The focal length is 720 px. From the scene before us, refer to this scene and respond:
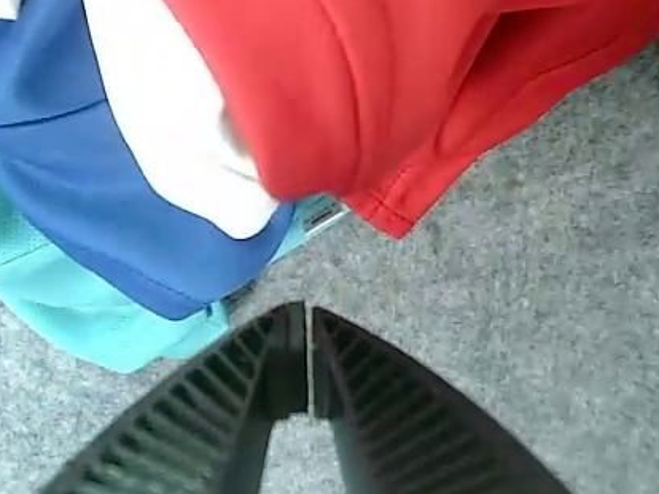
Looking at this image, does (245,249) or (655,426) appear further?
(655,426)

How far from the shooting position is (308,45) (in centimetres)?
9.5

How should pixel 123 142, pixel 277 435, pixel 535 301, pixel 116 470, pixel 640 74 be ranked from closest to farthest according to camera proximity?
pixel 116 470 → pixel 123 142 → pixel 640 74 → pixel 535 301 → pixel 277 435

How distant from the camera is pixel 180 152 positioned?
0.449 ft

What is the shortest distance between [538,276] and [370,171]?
135 mm

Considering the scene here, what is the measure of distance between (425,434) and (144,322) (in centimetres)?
15.3

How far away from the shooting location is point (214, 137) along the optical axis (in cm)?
13.0

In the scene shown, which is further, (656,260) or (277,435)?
(277,435)

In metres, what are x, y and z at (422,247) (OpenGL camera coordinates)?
(0.031, 0.000, -0.235)

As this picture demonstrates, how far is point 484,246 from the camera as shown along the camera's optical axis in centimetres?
23.1

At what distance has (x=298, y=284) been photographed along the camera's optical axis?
0.248m

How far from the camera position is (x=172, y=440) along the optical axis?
9.6 centimetres

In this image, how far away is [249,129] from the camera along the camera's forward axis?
96mm

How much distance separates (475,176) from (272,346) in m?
0.125

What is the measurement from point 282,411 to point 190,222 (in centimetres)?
7.9

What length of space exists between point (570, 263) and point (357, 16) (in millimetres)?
154

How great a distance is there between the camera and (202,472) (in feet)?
0.298

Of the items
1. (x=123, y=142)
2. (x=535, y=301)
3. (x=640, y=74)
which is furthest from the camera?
(x=535, y=301)

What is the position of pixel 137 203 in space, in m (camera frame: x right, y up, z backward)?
(-0.051, 0.012, -0.190)

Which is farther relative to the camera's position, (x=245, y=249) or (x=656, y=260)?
(x=656, y=260)

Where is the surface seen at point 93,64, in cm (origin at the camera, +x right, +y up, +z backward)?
(-5.5, 4.2, -16.5)

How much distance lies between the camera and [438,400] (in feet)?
0.341

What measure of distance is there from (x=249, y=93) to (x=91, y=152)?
10.0 centimetres
